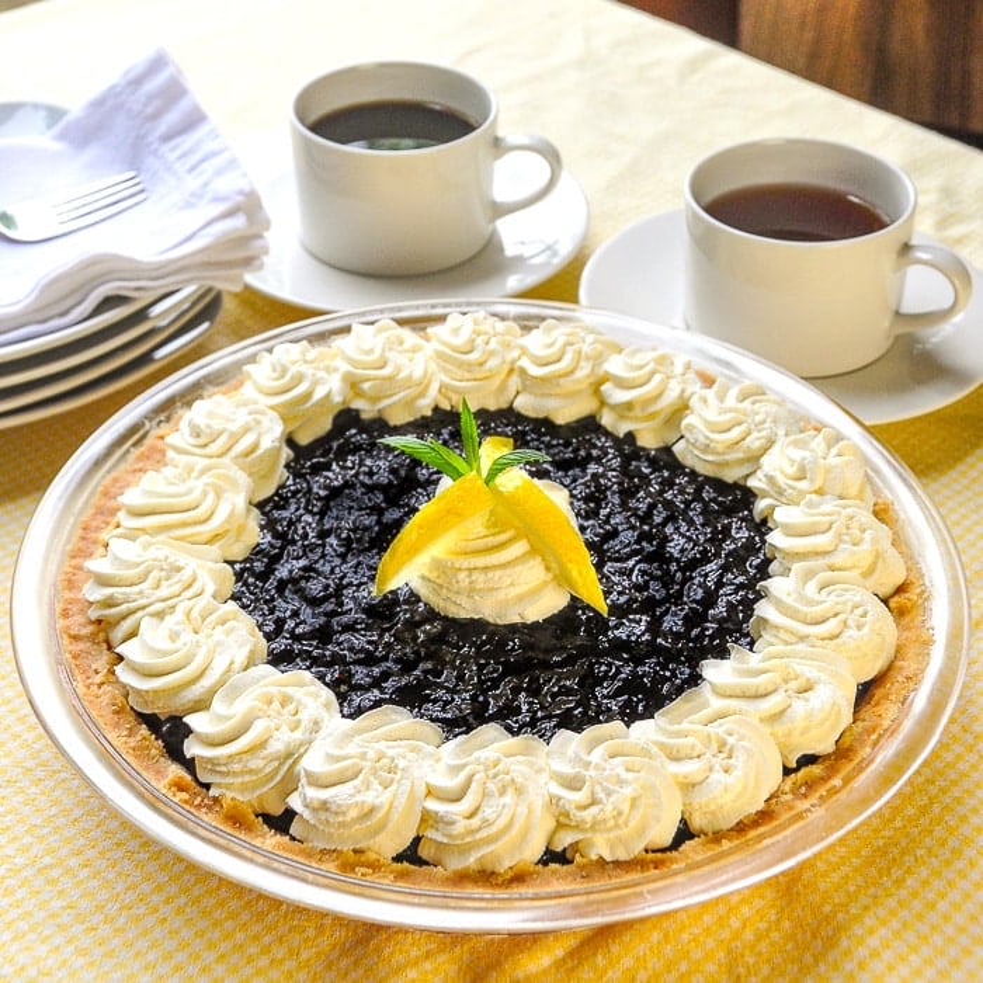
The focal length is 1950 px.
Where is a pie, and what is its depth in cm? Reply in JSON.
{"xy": [495, 605], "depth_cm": 59.1}
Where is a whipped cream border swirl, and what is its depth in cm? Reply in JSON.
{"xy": [489, 761], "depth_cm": 53.3}
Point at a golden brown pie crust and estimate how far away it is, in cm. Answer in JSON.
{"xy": [430, 876], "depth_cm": 51.7}
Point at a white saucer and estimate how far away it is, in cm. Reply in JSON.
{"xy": [476, 275], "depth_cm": 76.1}
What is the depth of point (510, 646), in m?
0.582
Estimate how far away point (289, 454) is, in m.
0.658
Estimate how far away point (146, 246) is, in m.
0.698
